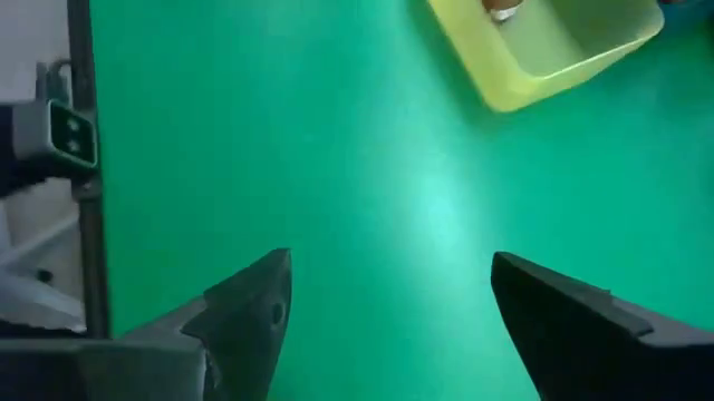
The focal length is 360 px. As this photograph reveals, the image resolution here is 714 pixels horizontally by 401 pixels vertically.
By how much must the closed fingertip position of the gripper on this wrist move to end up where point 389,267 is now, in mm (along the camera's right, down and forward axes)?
(12, 34, 181)

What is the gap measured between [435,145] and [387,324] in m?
0.16

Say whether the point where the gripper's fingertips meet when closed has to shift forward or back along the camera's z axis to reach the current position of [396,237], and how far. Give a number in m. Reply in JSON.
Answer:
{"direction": "forward", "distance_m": 0.187}

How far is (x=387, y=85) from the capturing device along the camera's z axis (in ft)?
1.08

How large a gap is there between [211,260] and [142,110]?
0.484 feet

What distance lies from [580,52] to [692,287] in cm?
22.6

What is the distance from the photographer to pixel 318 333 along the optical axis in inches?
10.86

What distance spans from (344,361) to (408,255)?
0.312 ft

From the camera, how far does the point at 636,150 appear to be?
1.066 feet

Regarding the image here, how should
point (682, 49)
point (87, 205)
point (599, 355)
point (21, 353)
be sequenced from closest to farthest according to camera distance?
point (21, 353) < point (599, 355) < point (87, 205) < point (682, 49)

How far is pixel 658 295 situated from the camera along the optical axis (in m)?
0.29

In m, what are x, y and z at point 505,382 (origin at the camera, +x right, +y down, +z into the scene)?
(0.110, 0.138, 0.274)

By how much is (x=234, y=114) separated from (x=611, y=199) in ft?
1.11

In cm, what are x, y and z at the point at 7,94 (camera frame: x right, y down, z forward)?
(-30.5, -9.3, 30.8)

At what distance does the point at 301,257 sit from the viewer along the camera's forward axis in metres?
0.29

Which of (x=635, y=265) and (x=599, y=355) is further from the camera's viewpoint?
(x=635, y=265)

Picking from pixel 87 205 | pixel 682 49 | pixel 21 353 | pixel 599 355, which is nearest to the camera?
pixel 21 353

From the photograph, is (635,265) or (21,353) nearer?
(21,353)

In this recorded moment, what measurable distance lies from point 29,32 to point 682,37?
62.0cm

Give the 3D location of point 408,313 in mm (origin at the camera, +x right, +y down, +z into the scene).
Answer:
(36, 87, 282)

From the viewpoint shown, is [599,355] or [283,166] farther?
[283,166]

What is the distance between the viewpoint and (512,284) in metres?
0.09

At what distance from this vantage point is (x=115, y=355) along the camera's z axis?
39mm

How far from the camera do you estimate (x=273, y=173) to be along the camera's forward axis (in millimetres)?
304

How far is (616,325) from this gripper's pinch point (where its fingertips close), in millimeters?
58

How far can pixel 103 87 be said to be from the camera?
0.32 m

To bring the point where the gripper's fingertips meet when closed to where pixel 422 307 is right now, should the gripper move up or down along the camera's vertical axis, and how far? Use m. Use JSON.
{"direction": "down", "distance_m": 0.065}
